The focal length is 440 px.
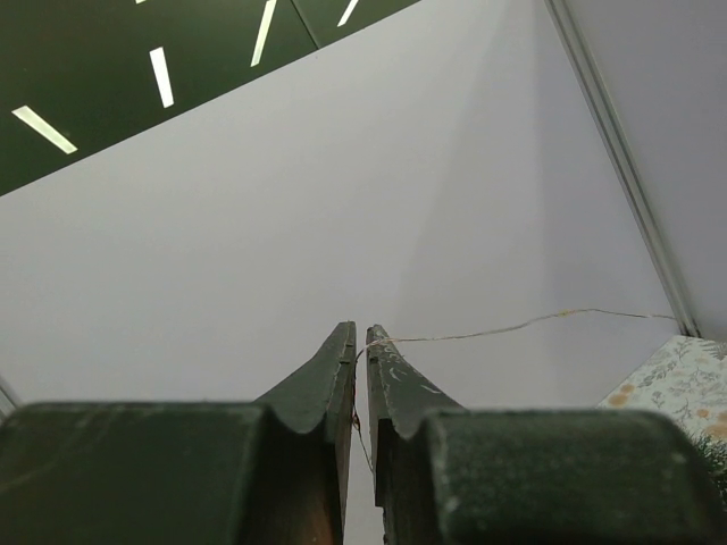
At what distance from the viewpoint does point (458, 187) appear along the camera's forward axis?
851mm

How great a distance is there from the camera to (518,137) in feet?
2.918

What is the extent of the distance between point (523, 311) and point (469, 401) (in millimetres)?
215

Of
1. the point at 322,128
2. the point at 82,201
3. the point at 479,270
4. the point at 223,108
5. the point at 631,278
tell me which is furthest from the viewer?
the point at 631,278

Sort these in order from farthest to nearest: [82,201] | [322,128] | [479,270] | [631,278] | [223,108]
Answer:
[631,278] → [479,270] → [322,128] → [223,108] → [82,201]

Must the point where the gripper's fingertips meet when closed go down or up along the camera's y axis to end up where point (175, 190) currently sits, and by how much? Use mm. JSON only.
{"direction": "up", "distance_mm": 154}

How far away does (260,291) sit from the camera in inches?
29.08

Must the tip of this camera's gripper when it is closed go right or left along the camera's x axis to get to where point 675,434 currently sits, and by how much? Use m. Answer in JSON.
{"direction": "right", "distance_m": 0.025}

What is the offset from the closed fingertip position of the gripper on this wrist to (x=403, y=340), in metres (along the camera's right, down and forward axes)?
(0.073, 0.097, 0.664)

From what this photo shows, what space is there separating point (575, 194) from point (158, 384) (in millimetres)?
886

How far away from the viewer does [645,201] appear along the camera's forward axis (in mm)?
982

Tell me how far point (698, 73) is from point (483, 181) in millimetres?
402

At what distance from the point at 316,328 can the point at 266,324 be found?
0.087 meters

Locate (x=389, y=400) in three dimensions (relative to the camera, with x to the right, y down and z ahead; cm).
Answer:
(0.4, 2.3, 8.3)

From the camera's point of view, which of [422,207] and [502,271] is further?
[502,271]

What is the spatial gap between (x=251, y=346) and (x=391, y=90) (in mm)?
513

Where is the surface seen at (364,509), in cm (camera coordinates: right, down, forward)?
(-0.2, 43.5, 82.3)

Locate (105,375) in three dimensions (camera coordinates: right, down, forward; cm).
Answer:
(-39.5, 15.0, 66.8)

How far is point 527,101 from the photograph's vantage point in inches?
35.15

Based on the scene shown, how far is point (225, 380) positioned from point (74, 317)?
0.242 m

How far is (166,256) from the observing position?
0.687m

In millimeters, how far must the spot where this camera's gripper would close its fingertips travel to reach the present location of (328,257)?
630

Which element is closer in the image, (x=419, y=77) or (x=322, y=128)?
(x=322, y=128)

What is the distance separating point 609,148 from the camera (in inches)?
37.88

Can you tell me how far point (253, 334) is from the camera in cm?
73.9

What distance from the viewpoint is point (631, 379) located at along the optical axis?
3.311ft

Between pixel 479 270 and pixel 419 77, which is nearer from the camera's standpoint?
pixel 419 77
